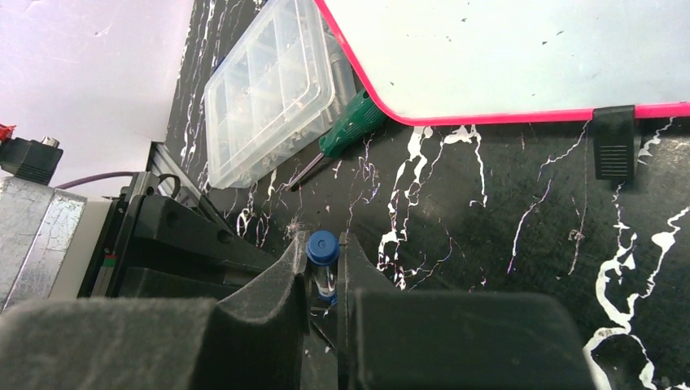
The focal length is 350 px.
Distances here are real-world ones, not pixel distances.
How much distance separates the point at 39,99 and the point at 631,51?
2.521 ft

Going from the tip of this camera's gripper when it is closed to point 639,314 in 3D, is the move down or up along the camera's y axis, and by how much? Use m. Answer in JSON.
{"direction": "down", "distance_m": 0.032}

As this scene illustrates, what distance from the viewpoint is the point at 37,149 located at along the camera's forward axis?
0.12m

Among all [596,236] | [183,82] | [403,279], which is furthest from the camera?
[183,82]

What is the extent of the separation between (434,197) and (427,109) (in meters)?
0.06

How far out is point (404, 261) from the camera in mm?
243

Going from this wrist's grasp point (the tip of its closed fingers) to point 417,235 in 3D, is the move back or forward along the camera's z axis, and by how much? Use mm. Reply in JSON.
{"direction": "forward", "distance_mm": 88}

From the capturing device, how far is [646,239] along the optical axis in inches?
5.94

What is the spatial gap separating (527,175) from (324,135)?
177 millimetres

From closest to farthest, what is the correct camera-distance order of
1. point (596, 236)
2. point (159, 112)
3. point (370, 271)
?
point (370, 271), point (596, 236), point (159, 112)

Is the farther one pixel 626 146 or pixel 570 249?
pixel 570 249

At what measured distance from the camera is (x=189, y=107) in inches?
23.12

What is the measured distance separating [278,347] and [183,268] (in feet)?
0.50

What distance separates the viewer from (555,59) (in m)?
0.14

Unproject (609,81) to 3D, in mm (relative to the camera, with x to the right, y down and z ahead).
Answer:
(102, -46, 136)

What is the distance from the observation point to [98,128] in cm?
64.4

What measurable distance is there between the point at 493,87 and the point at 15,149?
0.19 metres

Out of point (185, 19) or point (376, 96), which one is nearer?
point (376, 96)

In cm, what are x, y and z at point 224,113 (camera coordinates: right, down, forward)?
(-13.1, -9.3, 38.2)

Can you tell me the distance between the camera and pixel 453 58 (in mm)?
168

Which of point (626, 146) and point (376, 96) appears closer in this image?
point (626, 146)

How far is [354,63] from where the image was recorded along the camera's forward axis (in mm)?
211

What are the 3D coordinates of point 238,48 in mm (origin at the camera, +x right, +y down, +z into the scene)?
(-112, -156, 364)

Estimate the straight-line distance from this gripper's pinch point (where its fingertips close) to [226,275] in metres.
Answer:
0.08

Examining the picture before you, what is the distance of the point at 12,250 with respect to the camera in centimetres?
10.4

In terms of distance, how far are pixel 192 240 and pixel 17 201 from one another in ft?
0.26

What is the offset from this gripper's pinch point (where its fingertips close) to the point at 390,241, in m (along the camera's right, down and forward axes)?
(0.040, 0.013, 0.104)
